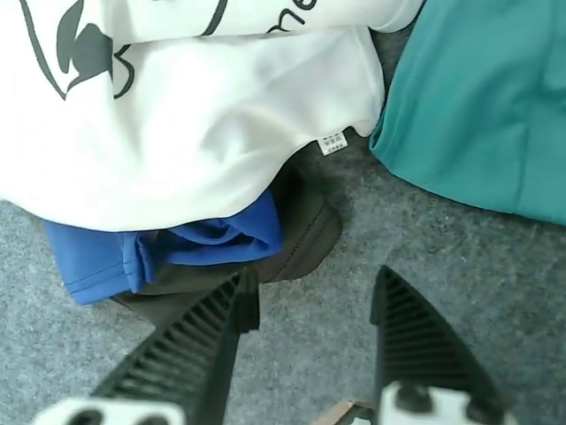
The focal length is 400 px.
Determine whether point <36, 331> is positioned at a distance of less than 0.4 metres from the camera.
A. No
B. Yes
B
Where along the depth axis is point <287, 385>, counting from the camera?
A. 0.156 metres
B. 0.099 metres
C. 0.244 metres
C
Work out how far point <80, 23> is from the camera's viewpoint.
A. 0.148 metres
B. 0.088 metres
A
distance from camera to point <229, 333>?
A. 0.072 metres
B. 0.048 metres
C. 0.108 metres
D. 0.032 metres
C
